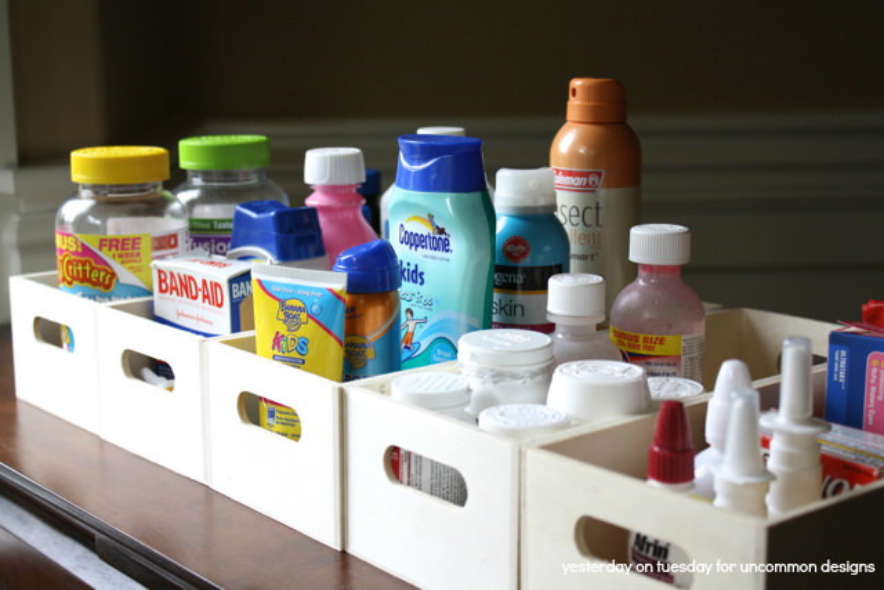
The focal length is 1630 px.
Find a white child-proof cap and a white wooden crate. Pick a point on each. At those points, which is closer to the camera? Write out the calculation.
White child-proof cap: at (600, 390), depth ~ 84.0 cm
White wooden crate: at (271, 453), depth ~ 93.2 cm
Comparison: 84.0 < 93.2
Answer: white child-proof cap
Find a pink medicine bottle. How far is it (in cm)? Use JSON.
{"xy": [660, 307], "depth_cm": 94.1}
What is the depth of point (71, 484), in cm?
100.5
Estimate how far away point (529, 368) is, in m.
0.87
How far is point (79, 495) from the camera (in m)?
0.99
